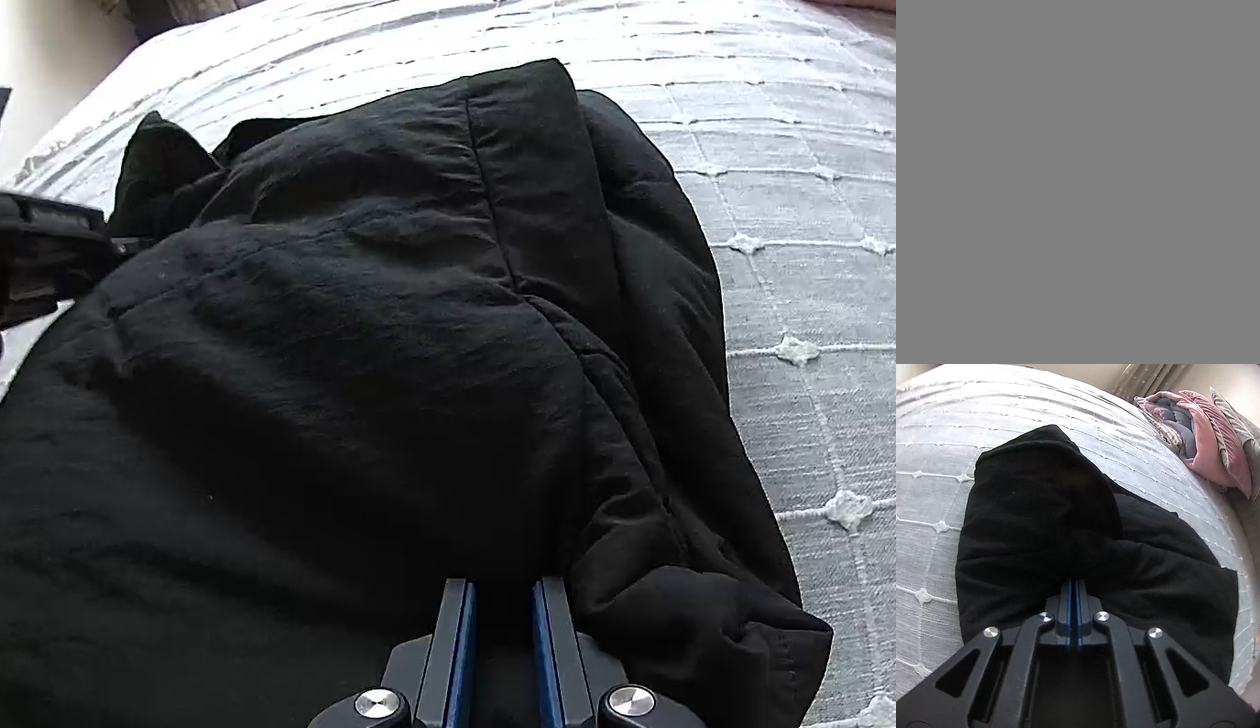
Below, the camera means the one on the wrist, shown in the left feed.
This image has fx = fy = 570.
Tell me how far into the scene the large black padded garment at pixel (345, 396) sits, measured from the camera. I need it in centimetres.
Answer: 13.5 centimetres
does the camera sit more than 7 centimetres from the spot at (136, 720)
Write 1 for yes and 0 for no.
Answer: 1
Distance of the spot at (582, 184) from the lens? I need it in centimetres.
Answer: 16.8 centimetres
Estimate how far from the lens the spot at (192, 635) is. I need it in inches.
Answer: 4.5 inches
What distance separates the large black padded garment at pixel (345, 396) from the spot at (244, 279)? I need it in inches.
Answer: 2.1 inches
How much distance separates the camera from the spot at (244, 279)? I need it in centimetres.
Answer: 16.0 centimetres
